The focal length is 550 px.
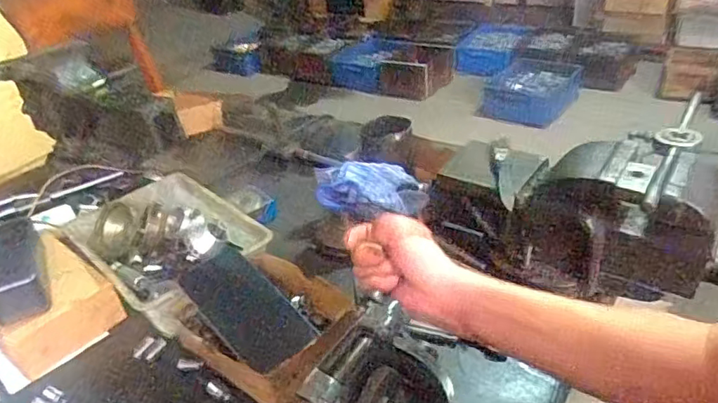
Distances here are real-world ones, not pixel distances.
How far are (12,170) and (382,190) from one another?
1.863 meters

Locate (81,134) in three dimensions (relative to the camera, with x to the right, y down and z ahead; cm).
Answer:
(-49.5, -11.9, 97.5)

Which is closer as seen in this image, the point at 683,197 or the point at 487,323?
the point at 487,323

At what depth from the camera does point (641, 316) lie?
0.438 metres

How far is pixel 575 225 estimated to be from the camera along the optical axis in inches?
23.62

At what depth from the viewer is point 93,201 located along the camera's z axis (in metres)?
0.897

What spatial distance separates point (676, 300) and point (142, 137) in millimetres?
852

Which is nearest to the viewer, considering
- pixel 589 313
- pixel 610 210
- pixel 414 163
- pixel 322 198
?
pixel 589 313

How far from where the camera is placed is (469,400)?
0.518 meters

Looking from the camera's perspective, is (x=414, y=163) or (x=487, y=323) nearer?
(x=487, y=323)

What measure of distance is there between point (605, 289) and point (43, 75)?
94.5 centimetres

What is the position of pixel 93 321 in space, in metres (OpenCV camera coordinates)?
(-0.306, 0.139, 0.630)

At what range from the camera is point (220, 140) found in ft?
3.301

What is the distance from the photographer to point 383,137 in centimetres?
84.6

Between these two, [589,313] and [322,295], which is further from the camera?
[322,295]

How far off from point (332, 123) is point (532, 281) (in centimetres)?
56.3

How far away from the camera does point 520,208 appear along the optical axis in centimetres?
61.6

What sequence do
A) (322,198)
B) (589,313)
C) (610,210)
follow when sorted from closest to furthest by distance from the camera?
(589,313) → (610,210) → (322,198)

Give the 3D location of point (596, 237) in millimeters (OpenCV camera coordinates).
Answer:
(260, 40, 599)

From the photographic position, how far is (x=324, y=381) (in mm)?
336

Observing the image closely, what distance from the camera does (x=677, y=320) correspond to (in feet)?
1.407

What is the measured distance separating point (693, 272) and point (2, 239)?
78.4 cm

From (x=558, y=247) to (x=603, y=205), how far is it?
0.240 ft
